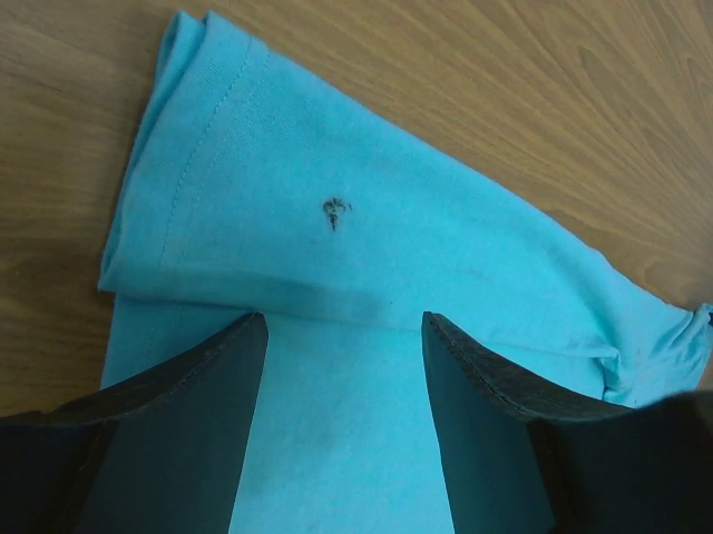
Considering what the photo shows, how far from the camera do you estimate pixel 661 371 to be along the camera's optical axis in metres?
0.43

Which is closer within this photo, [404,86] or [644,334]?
[404,86]

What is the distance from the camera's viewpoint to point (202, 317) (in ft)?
0.46

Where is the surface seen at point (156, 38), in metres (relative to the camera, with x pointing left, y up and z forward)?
(0.056, 0.064, 0.118)

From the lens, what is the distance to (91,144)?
4.47 inches

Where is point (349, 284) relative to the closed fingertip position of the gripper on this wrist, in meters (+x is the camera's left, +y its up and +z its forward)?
(-0.002, 0.012, 0.022)

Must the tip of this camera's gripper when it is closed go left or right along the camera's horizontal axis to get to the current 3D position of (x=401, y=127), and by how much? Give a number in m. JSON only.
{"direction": "right", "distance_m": 0.023}

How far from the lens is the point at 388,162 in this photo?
17.0 centimetres

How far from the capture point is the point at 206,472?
0.09 m

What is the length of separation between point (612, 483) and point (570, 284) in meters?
0.26

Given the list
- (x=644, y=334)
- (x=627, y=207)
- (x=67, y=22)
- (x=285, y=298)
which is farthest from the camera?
(x=644, y=334)

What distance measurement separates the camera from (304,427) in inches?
6.78

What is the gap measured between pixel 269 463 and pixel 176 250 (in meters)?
0.09

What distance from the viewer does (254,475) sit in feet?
0.53

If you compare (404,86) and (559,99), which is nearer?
(404,86)

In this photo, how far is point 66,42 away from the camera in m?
0.11

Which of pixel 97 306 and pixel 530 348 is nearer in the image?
pixel 97 306

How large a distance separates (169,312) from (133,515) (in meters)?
0.07

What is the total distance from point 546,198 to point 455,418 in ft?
0.64

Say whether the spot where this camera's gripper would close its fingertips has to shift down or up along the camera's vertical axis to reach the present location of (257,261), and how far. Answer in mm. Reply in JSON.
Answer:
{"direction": "up", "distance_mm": 20}

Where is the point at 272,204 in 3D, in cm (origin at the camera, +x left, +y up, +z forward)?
(2.9, 2.3, 14.5)

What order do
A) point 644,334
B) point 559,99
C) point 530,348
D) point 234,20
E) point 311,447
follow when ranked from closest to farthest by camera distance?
point 234,20 < point 311,447 < point 559,99 < point 530,348 < point 644,334

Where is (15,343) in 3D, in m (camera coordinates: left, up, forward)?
(0.089, -0.018, 0.111)

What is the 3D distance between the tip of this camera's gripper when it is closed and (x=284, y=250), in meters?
0.03

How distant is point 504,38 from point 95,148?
18.4 centimetres

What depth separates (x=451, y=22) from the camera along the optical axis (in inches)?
7.21

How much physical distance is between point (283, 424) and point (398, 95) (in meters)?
0.14
